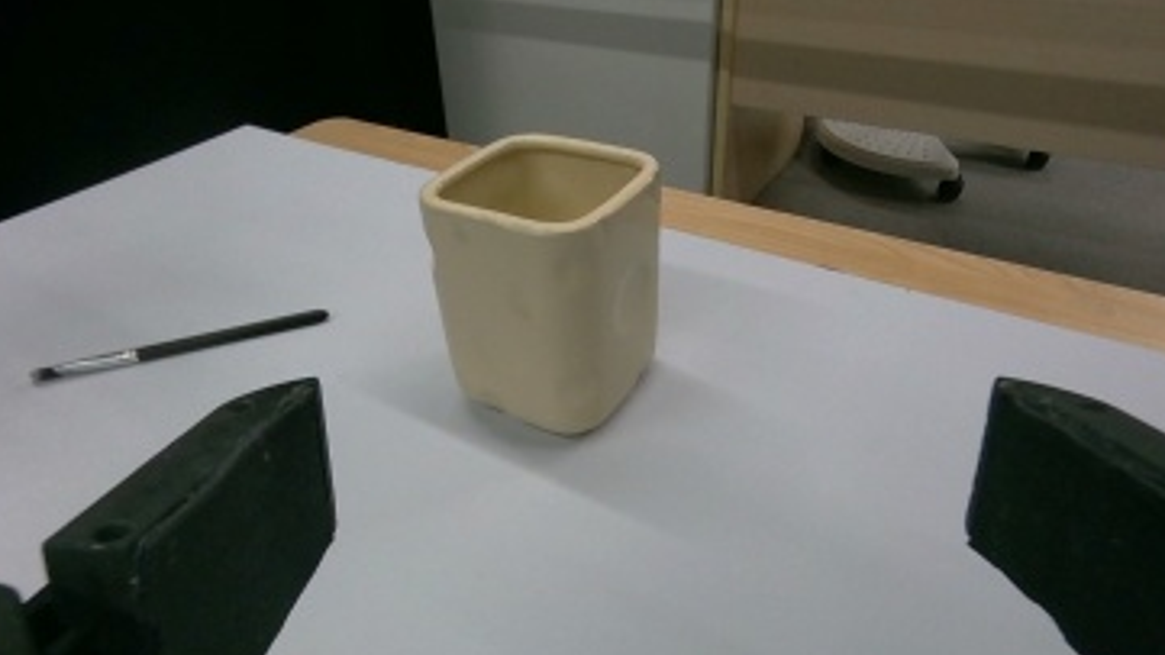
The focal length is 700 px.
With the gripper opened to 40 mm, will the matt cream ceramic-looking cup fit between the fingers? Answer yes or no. no
